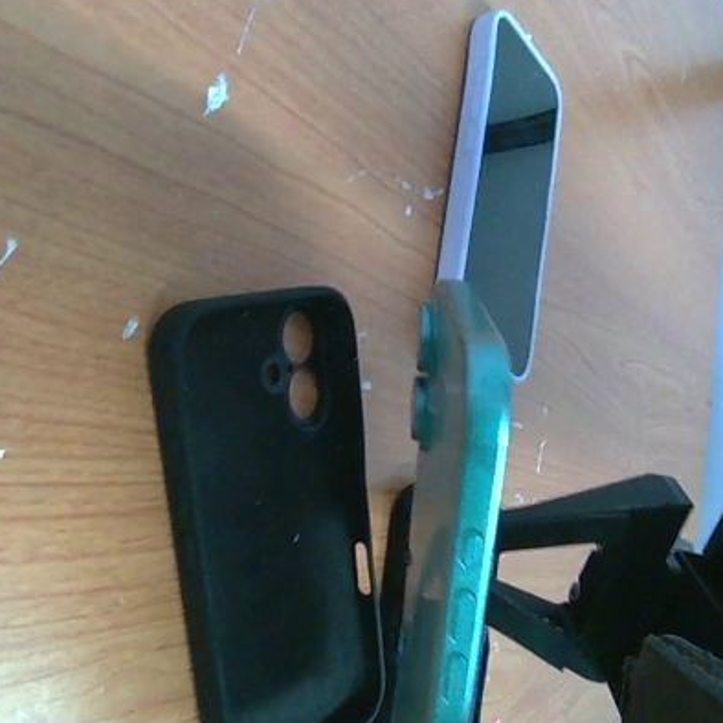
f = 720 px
If a grayscale depth render shows close things white and distant things black, which would be whiter, the white-edged phone at (509,178) or the teal phone at (457,562)? Answer: The teal phone
Cropping away the lower part of the picture bit by bit, which of the white-edged phone at (509,178) or the teal phone at (457,562) is the last to remain? Answer: The white-edged phone
If the camera's near clipping plane were pushed steadily outward, which of the teal phone at (457,562) or the white-edged phone at (509,178) would get clipped first? Answer: The teal phone
If I slice the image with a vertical cut through the gripper, which piece, right or left, would not contain the white-edged phone at (509,178)? Answer: Left
